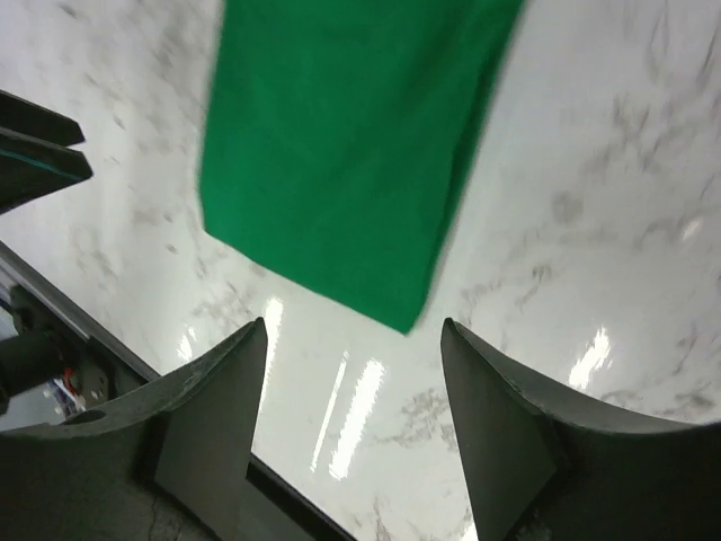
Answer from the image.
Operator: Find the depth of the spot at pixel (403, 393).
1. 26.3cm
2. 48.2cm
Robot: 1
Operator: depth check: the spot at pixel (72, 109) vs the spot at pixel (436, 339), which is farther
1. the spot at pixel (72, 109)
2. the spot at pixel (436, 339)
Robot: 1
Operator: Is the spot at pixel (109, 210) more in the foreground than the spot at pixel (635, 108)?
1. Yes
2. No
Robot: 2
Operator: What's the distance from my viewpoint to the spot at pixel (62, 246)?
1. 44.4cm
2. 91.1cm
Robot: 1
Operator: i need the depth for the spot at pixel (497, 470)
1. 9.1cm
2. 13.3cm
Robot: 1
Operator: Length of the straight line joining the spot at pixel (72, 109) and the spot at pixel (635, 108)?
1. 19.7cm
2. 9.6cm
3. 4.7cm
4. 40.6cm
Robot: 4
